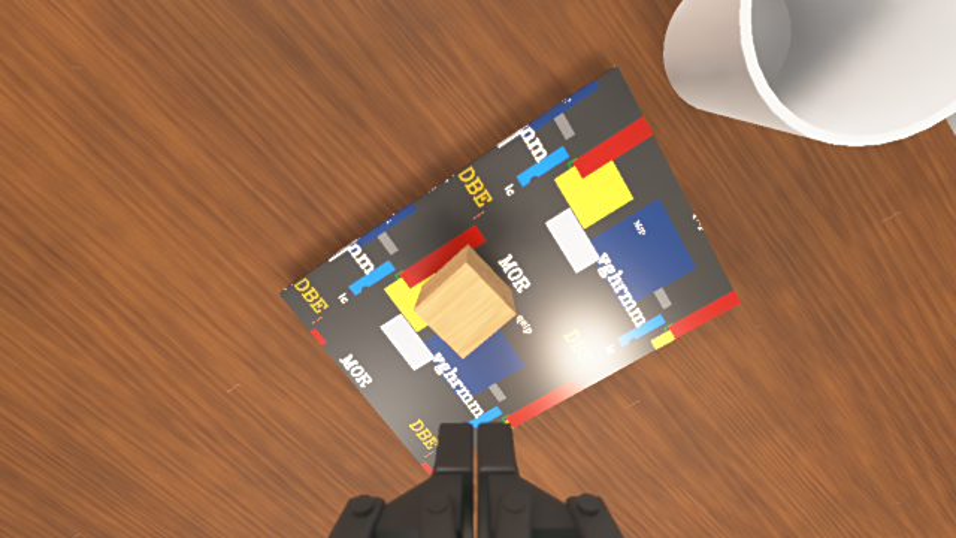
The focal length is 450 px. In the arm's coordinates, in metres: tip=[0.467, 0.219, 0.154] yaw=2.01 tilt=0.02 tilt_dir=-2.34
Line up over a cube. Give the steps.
Cube: at (465, 302)
Spot straight below the gripper: (476, 326)
Error right in the picture ~ -0.005 m
Error up in the picture ~ 0.012 m
Picture right, in the arm's axes = (cos(yaw), sin(yaw)) = (cos(2.01), sin(2.01)) = (-0.425, 0.905)
Picture up, in the arm's axes = (-sin(yaw), cos(yaw)) = (-0.905, -0.425)
Move = error right * picture right + error up * picture up = -0.005 * (-0.425, 0.905) + 0.012 * (-0.905, -0.425) = (-0.009, -0.010) m
Target = tip + move = (0.467, 0.219) + (-0.009, -0.010) = (0.458, 0.209) m
Distance to move = sqrt((-0.009)**2 + (-0.010)**2) = 0.013 m
Already lined up (within 0.02 m)? 0.013 < 0.02, so yes
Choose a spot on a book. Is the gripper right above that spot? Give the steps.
Book: at (559, 254)
Spot straight below the gripper: (476, 326)
Error right in the picture ~ 0.042 m
Error up in the picture ~ 0.026 m
Picture right, in the arm's axes = (cos(yaw), sin(yaw)) = (cos(2.01), sin(2.01)) = (-0.425, 0.905)
Picture up, in the arm's axes = (-sin(yaw), cos(yaw)) = (-0.905, -0.425)
Move = error right * picture right + error up * picture up = 0.042 * (-0.425, 0.905) + 0.026 * (-0.905, -0.425) = (-0.041, 0.027) m
Target = tip + move = (0.467, 0.219) + (-0.041, 0.027) = (0.426, 0.246) m
Distance to move = sqrt((-0.041)**2 + 0.027**2) = 0.049 m
Lined up (within 0.02 m)? 0.049 >= 0.02, so no
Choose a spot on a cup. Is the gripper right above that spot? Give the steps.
Cup: at (817, 65)
Spot straight below the gripper: (476, 326)
Error right in the picture ~ 0.148 m
Error up in the picture ~ 0.114 m
Picture right, in the arm's axes = (cos(yaw), sin(yaw)) = (cos(2.01), sin(2.01)) = (-0.425, 0.905)
Picture up, in the arm's axes = (-sin(yaw), cos(yaw)) = (-0.905, -0.425)
Move = error right * picture right + error up * picture up = 0.148 * (-0.425, 0.905) + 0.114 * (-0.905, -0.425) = (-0.166, 0.085) m
Target = tip + move = (0.467, 0.219) + (-0.166, 0.085) = (0.301, 0.304) m
Distance to move = sqrt((-0.166)**2 + 0.085**2) = 0.186 m
Lined up (within 0.02 m)? 0.186 >= 0.02, so no
